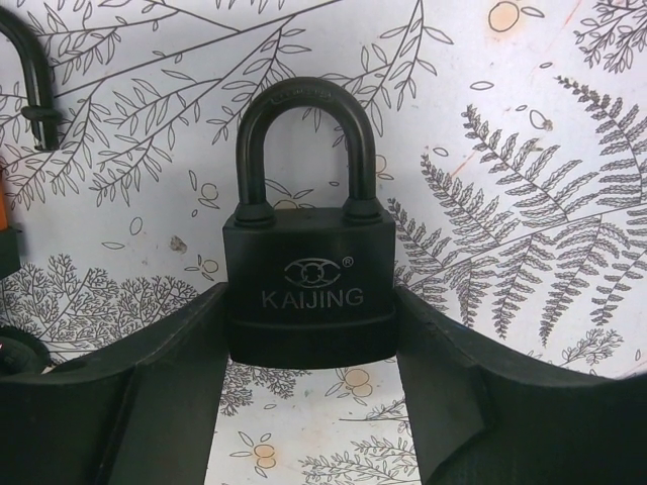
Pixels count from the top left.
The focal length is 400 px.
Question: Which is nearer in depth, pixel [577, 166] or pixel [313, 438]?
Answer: pixel [577, 166]

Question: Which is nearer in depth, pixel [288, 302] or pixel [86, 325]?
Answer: pixel [288, 302]

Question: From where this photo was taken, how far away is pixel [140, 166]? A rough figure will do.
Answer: about 13 cm

